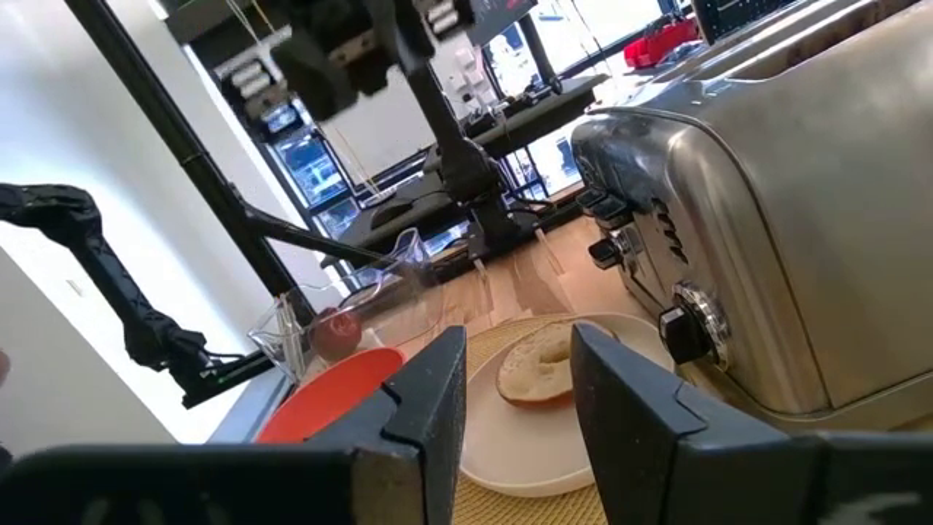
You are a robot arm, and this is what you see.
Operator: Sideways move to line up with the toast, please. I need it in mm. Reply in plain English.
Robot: Should be 42 millimeters to the right.
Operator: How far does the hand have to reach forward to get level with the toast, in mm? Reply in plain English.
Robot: Something like 258 millimeters.
